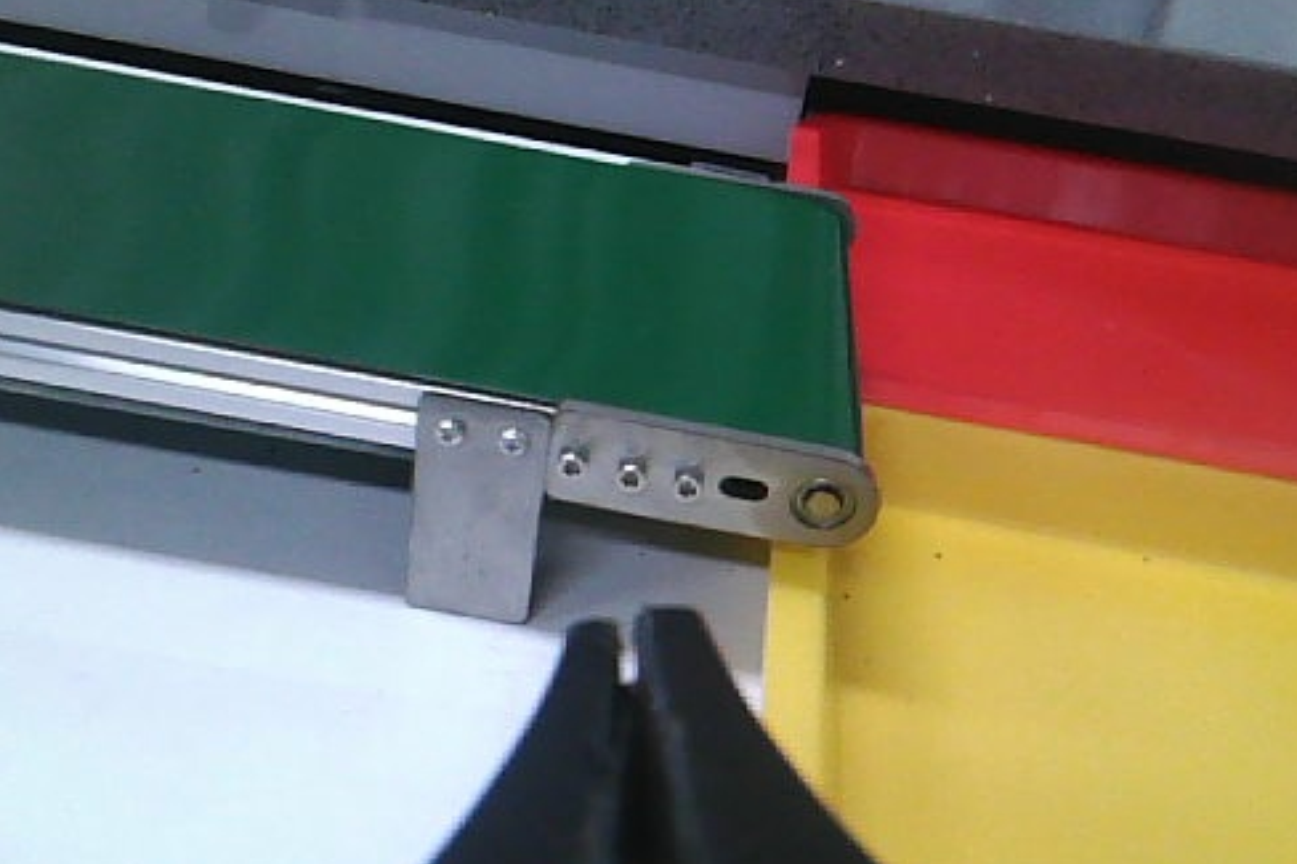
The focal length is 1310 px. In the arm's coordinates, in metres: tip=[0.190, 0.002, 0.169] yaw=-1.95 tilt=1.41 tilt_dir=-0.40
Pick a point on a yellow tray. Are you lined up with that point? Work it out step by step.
Yellow tray: pixel (1165, 761)
Spot straight below the gripper: below the picture
Error right in the picture ≈ 0.151 m
Error up in the picture ≈ 0.159 m
Picture right, in the arm's axes = (cos(yaw), sin(yaw)) = (cos(-1.95), sin(-1.95)) = (-0.370, -0.929)
Picture up, in the arm's axes = (-sin(yaw), cos(yaw)) = (0.929, -0.370)
Move = error right × picture right + error up × picture up = 0.151 × (-0.370, -0.929) + 0.159 × (0.929, -0.370) = (0.092, -0.199) m
Goal = tip + move = (0.190, 0.002) + (0.092, -0.199) = (0.282, -0.197) m
Length of the move = √(0.092² + (-0.199)²) = 0.219 m
Lined up (within 0.02 m)? 0.219 ≥ 0.02, so no
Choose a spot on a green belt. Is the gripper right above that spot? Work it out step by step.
Green belt: pixel (312, 245)
Spot straight below the gripper: below the picture
Error right in the picture ≈ -0.084 m
Error up in the picture ≈ 0.249 m
Picture right, in the arm's axes = (cos(yaw), sin(yaw)) = (cos(-1.95), sin(-1.95)) = (-0.370, -0.929)
Picture up, in the arm's axes = (-sin(yaw), cos(yaw)) = (0.929, -0.370)
Move = error right × picture right + error up × picture up = -0.084 × (-0.370, -0.929) + 0.249 × (0.929, -0.370) = (0.262, -0.014) m
Goal = tip + move = (0.190, 0.002) + (0.262, -0.014) = (0.452, -0.012) m
Length of the move = √(0.262² + (-0.014)²) = 0.262 m
Lined up (within 0.02 m)? 0.262 ≥ 0.02, so no
